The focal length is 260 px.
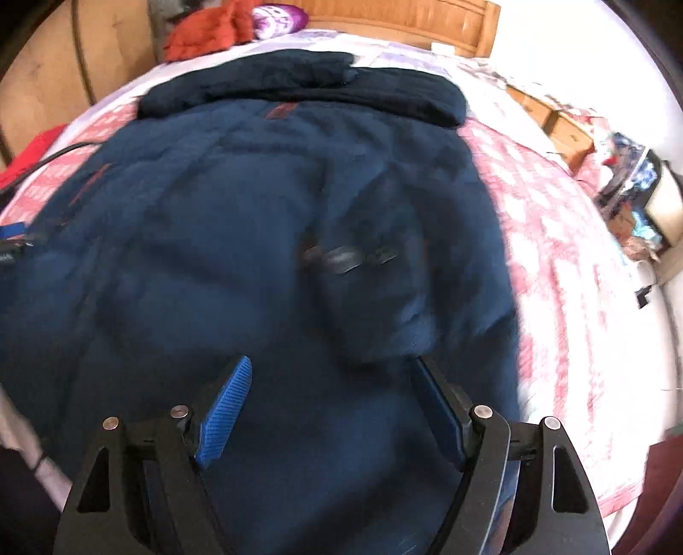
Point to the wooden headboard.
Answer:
(406, 18)

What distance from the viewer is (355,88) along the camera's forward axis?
306 millimetres

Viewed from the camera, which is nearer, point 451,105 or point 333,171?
point 333,171

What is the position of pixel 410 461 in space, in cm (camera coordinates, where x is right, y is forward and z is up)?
(3.3, 9.8, -7.5)

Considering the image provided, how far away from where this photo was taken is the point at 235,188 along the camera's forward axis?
0.601 feet

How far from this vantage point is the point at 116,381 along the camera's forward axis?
103 millimetres

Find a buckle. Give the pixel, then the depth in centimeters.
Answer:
(350, 255), 15.4 centimeters

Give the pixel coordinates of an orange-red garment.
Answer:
(205, 30)

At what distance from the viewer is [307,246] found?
16.0 centimetres

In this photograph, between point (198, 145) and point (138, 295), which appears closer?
point (138, 295)

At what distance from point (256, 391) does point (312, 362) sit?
0.03 meters

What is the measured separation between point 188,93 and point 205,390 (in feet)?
1.59

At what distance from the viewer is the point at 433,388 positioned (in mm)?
83

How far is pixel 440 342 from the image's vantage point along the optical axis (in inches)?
5.15

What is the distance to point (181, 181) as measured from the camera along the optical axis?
19.3 cm

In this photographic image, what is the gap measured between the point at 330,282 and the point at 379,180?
105mm

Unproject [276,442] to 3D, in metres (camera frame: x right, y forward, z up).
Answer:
(-0.025, 0.099, -0.064)

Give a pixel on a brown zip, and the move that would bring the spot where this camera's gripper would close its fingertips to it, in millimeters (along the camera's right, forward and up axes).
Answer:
(280,111), offset (-77, 167, 282)

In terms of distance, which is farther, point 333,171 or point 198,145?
point 198,145

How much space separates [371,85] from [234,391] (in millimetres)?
423

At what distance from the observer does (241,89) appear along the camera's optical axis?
30.9 cm
